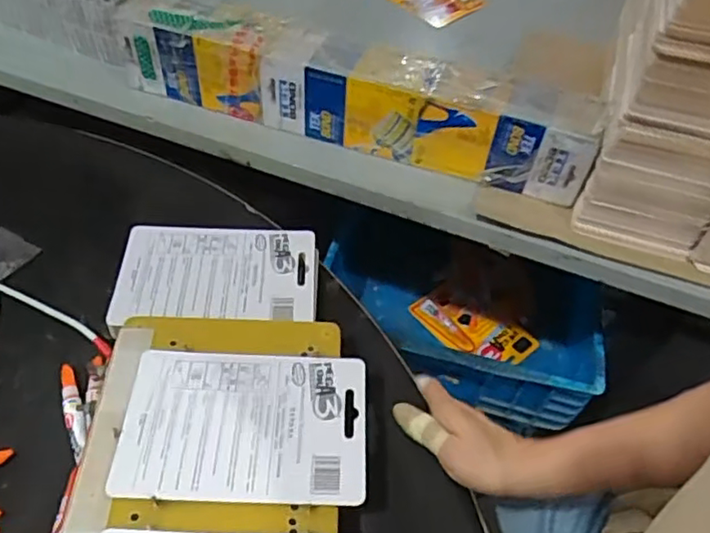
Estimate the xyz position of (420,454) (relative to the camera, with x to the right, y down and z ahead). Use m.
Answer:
(0.048, 0.140, 0.461)

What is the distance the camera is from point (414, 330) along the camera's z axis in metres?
0.901

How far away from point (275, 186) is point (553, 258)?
0.316 metres

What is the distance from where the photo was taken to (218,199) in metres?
0.673

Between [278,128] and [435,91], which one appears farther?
[278,128]

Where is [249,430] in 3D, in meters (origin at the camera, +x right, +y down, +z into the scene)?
(-0.073, 0.113, 0.430)

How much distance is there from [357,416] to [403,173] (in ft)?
1.069

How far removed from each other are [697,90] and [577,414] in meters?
0.426

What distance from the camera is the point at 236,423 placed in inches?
17.03

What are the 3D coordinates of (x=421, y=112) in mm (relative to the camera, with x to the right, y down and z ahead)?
(66, -153, 628)

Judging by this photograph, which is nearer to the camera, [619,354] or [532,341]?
[619,354]

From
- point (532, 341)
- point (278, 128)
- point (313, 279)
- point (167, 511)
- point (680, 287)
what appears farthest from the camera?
point (532, 341)

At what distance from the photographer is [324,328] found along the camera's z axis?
1.616 ft

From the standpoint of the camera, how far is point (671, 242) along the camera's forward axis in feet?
1.991

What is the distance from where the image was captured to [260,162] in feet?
2.301

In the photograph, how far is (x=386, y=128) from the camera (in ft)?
2.161

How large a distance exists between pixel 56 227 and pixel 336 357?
1.159 feet

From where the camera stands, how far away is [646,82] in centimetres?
50.6

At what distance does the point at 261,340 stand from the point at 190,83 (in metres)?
0.370

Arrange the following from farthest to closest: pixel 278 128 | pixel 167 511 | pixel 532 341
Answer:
pixel 532 341, pixel 278 128, pixel 167 511

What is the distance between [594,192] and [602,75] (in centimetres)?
39.4

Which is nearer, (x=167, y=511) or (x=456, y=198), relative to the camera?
(x=167, y=511)

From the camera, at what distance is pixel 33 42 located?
82.3 centimetres
